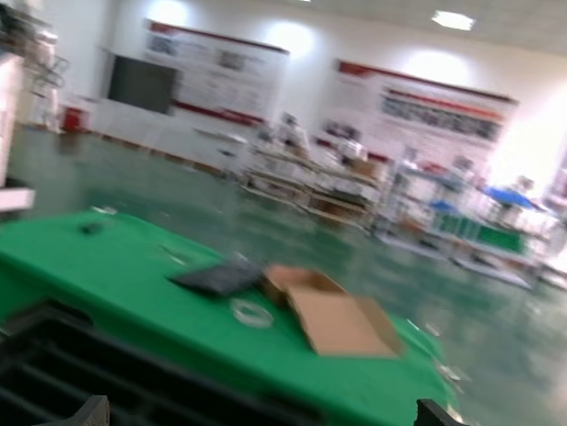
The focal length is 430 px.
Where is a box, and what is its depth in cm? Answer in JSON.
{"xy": [341, 323], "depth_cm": 106.6}
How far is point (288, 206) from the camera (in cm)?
706.1
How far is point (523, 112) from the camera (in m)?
6.218
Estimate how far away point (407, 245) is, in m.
6.585
